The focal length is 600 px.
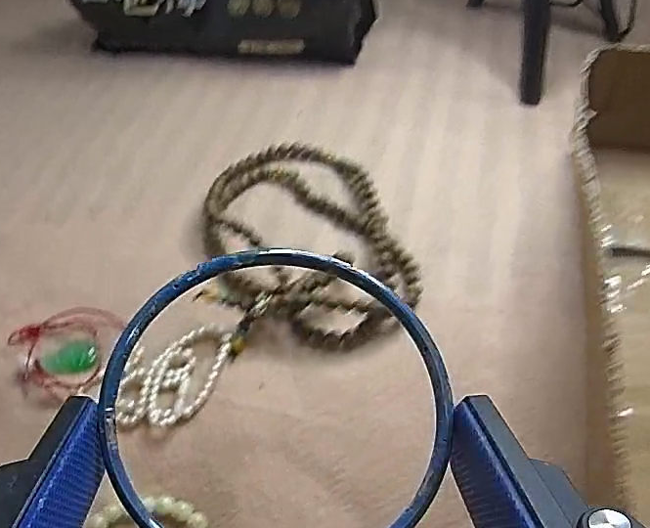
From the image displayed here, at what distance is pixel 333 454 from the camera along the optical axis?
0.227m

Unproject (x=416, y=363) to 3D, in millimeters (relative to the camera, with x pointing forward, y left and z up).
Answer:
(248, -39, -41)

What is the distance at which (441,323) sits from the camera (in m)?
0.259

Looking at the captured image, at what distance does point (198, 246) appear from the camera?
30.3 cm

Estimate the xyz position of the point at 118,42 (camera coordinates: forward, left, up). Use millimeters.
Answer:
(443, 165, 179)

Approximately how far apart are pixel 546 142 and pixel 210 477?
25.3 cm

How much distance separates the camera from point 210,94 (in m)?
0.391

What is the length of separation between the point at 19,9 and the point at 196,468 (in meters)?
0.542

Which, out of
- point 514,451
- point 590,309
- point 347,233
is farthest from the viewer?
point 347,233

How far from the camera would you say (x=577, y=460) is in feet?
0.695

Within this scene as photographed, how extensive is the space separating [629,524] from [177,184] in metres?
0.302

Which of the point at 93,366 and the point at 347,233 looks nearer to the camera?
the point at 93,366

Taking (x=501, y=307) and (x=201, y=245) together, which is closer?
(x=501, y=307)

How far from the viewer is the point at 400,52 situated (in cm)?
40.1

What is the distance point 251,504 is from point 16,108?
0.363 meters

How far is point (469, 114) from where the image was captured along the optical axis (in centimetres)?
34.9

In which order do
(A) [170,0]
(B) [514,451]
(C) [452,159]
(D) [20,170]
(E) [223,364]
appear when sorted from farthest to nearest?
1. (A) [170,0]
2. (D) [20,170]
3. (C) [452,159]
4. (E) [223,364]
5. (B) [514,451]

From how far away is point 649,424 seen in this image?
0.688ft

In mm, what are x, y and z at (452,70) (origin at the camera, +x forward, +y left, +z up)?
(381, -86, 128)

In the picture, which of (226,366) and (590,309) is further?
(226,366)

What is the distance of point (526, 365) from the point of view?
0.241 metres

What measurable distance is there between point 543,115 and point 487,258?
12.3 centimetres

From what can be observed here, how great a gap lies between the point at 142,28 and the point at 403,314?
385mm
